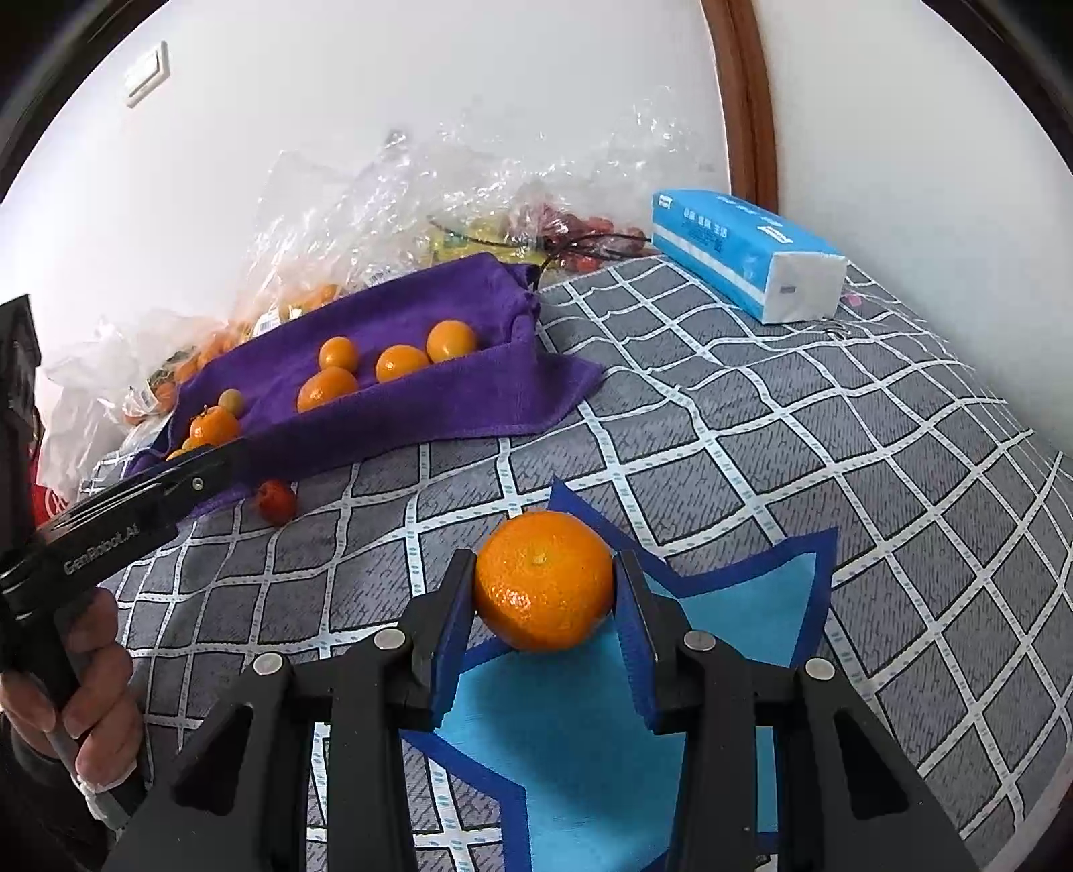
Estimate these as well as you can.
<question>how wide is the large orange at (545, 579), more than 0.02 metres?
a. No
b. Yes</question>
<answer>b.</answer>
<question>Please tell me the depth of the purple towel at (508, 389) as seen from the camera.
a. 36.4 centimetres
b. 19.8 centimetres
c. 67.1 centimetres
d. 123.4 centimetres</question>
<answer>b.</answer>
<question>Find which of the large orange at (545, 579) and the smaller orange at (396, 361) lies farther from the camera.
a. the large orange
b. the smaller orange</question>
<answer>b.</answer>
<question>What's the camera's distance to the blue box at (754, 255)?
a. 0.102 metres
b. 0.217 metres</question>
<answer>b.</answer>
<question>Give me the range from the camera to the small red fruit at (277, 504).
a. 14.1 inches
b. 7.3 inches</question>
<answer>b.</answer>
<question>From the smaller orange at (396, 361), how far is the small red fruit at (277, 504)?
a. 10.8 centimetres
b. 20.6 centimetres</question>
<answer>a.</answer>
